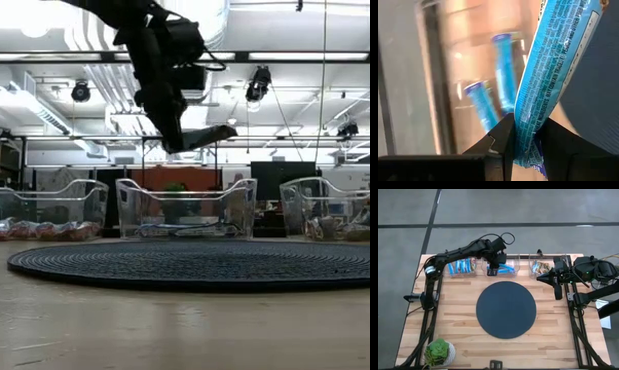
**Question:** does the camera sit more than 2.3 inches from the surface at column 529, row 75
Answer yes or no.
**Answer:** Yes.

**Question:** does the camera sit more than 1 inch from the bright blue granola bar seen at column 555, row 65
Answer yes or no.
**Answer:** Yes.

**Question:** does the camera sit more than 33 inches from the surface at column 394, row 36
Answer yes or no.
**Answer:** Yes.

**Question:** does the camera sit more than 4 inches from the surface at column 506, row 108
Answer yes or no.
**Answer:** Yes.

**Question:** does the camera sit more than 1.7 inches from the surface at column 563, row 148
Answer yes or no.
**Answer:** Yes.

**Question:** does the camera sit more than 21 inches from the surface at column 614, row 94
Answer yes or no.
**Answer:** No.

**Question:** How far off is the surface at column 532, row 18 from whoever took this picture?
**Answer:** 10.1 inches.

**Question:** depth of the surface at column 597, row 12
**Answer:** 2.6 inches.

